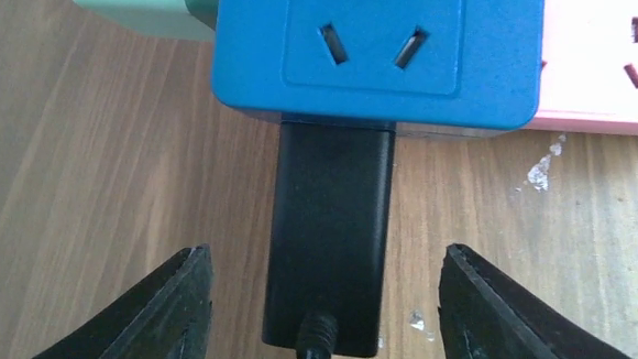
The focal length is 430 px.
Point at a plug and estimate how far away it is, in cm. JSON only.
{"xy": [328, 226], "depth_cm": 9.4}
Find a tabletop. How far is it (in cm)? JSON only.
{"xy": [80, 214], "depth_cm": 16.5}
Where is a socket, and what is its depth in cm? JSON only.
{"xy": [377, 15], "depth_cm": 7.7}
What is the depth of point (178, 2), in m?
0.10
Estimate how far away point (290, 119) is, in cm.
8.9
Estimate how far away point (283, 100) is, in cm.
7.8
